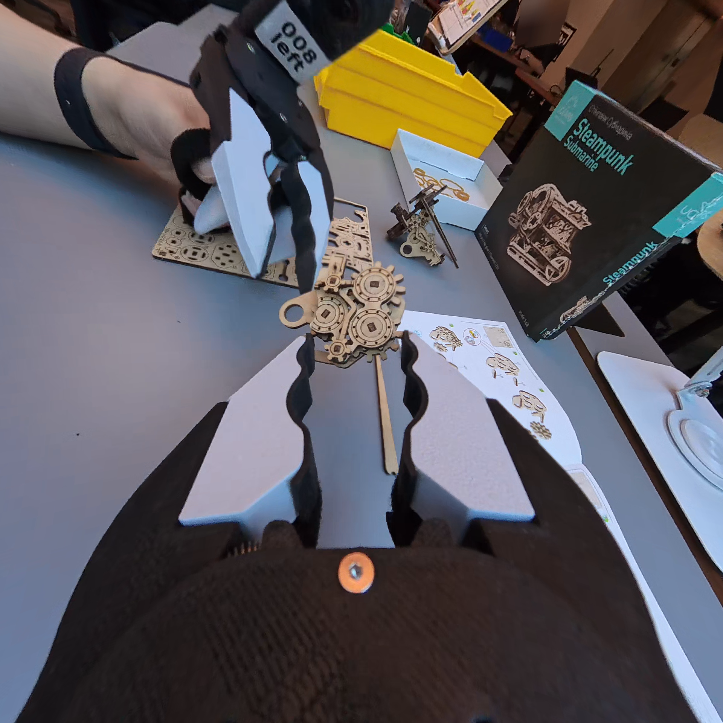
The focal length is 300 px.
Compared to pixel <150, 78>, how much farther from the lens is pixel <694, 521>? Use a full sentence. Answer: Relative to the camera, pixel <694, 521> is deeper than pixel <150, 78> by 3.9 cm.
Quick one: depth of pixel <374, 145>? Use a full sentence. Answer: The estimated depth of pixel <374, 145> from the camera is 49.6 cm.
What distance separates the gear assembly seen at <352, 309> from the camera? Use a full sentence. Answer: Looking through the camera, the gear assembly seen at <352, 309> is about 14.4 cm away.
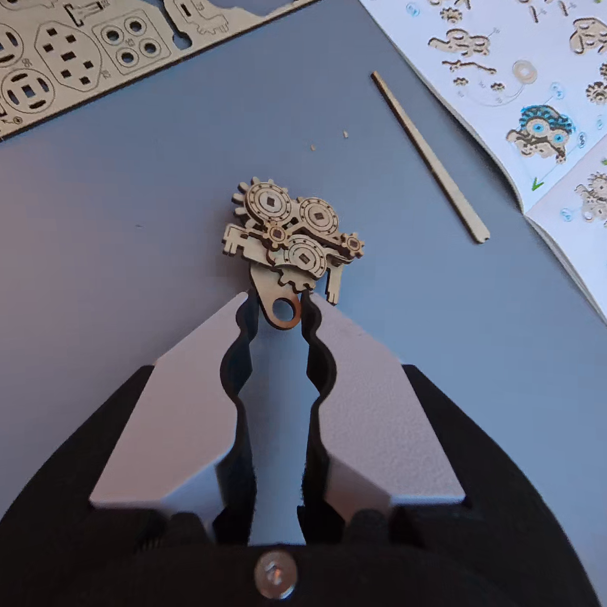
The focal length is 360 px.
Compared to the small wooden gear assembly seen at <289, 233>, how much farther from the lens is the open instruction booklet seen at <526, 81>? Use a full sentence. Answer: Relative to the camera, the open instruction booklet seen at <526, 81> is deeper than the small wooden gear assembly seen at <289, 233> by 7.6 cm.
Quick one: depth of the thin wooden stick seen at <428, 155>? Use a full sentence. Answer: The estimated depth of the thin wooden stick seen at <428, 155> from the camera is 19.6 cm.
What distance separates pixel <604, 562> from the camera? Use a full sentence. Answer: Looking through the camera, pixel <604, 562> is about 19.4 cm away.
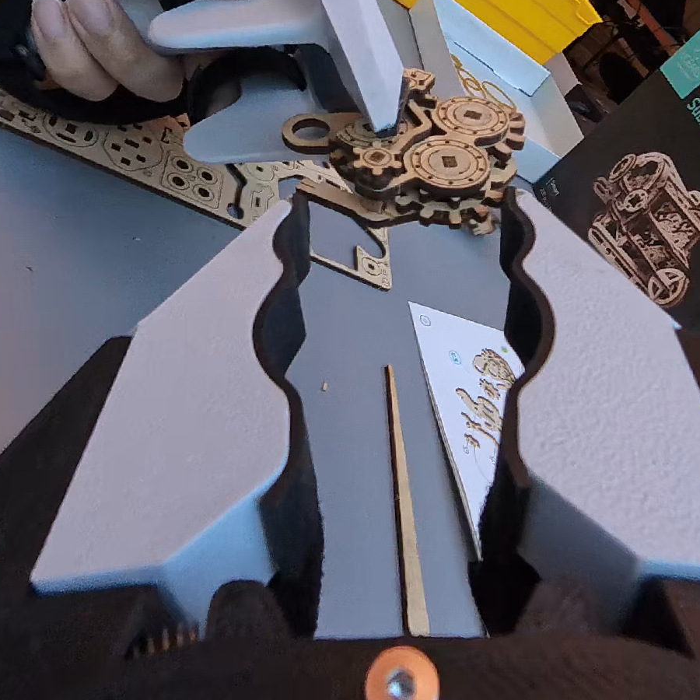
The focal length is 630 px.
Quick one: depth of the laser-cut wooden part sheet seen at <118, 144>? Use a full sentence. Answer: The estimated depth of the laser-cut wooden part sheet seen at <118, 144> from the camera is 25.2 cm.
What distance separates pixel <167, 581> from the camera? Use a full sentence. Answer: Looking through the camera, pixel <167, 581> is about 6.9 cm away.
